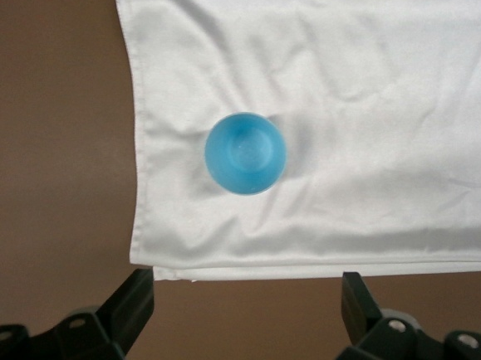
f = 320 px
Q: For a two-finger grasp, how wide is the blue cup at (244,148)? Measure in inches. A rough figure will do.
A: 3 inches wide.
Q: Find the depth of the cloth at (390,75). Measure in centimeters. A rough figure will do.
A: The camera is 37 centimeters from the cloth at (390,75).
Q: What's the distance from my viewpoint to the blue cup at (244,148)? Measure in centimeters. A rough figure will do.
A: The camera is 35 centimeters from the blue cup at (244,148).
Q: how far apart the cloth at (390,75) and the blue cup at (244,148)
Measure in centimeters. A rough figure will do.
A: I'd say 19 centimeters.
